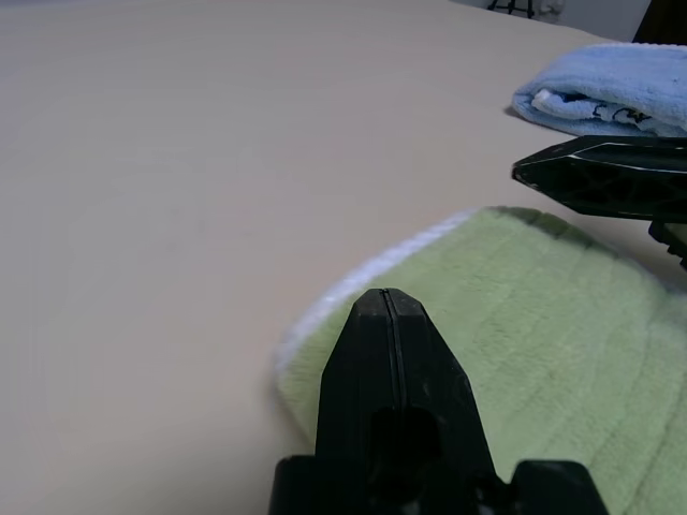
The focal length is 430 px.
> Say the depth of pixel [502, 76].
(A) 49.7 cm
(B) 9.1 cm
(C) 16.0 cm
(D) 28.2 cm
A
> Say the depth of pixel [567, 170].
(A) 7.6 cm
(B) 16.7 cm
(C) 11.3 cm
B
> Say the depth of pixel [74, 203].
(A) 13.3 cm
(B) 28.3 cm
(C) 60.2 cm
B
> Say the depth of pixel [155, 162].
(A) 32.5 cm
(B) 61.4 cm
A
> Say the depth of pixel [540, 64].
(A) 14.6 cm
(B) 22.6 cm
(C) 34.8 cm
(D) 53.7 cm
D
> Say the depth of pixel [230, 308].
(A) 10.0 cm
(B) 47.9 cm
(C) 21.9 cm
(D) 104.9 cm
C
